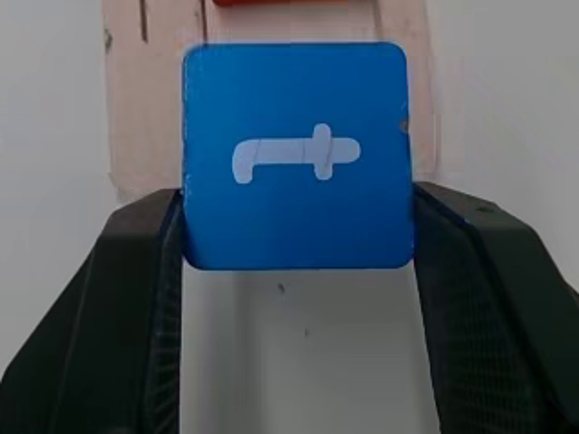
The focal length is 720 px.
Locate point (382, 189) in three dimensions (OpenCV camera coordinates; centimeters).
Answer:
(1.2, -0.4, 9.4)

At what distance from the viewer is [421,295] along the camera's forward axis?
97 mm

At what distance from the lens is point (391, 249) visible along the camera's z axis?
0.094 m

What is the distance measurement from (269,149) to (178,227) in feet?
0.051

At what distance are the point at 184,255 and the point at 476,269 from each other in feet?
0.120

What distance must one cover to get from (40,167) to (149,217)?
2.14 inches

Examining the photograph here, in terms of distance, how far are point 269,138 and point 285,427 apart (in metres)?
0.061

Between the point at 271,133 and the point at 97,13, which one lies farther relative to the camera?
the point at 97,13

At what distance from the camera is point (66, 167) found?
0.131 m

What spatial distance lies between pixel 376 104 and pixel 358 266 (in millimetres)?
21

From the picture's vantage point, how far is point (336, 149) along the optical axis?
9.4cm

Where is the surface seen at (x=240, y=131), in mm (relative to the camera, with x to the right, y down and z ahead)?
(-7, -11, 94)

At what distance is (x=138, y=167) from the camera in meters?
0.130

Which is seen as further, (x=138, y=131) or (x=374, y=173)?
(x=138, y=131)

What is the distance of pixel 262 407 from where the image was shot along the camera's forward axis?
13.2 cm

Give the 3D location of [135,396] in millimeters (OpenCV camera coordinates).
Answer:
(-13, 15, 62)

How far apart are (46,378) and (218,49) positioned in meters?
0.049

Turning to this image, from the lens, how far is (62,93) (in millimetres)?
131

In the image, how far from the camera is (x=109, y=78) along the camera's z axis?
0.424 feet

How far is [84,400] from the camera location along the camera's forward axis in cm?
6.2

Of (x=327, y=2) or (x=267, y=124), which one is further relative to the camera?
(x=327, y=2)
